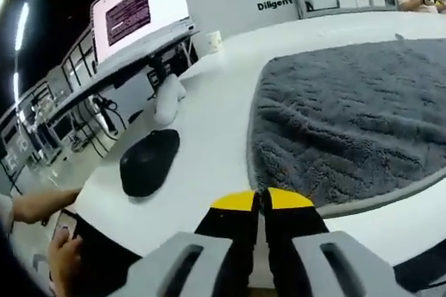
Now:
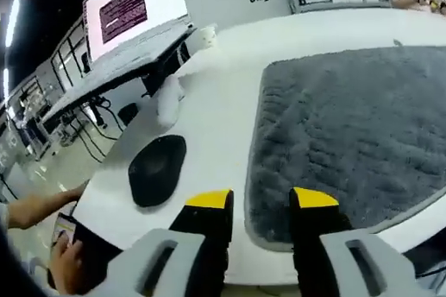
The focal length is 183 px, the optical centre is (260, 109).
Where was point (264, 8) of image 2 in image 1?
[272, 15]
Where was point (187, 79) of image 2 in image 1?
[190, 81]
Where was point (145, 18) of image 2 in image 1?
[148, 21]
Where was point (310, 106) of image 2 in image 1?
[310, 91]
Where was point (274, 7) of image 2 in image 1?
[283, 14]
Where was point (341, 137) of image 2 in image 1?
[340, 118]
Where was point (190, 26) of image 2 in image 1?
[191, 27]
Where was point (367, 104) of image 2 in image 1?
[369, 87]
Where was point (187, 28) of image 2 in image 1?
[188, 30]
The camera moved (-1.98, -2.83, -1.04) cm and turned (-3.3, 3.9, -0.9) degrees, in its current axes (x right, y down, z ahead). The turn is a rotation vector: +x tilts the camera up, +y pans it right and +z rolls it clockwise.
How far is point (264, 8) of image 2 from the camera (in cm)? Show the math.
Match in image 1: (272, 15)
Lens distortion: too large to triangulate
Depth by eye ≈ 246.0 cm
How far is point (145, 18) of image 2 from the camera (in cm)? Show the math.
Match in image 1: (148, 21)
Lens distortion: too large to triangulate
Depth by eye ≈ 34.2 cm
